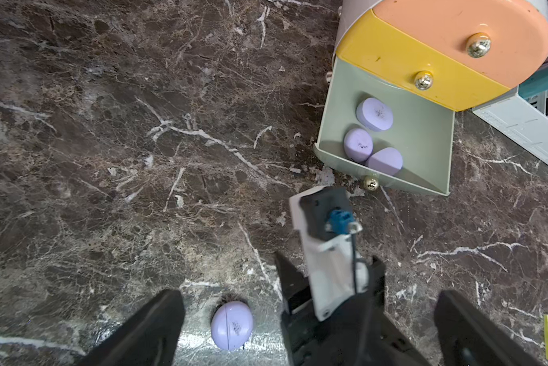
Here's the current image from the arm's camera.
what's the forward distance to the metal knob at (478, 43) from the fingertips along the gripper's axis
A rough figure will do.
23 centimetres
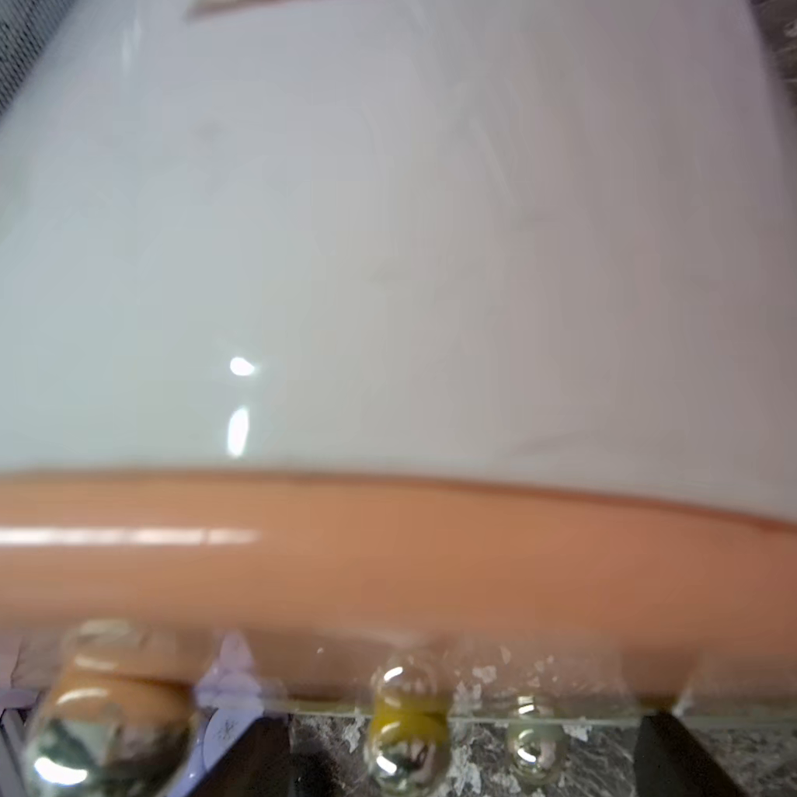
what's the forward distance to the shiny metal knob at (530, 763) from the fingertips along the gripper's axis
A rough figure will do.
9 centimetres
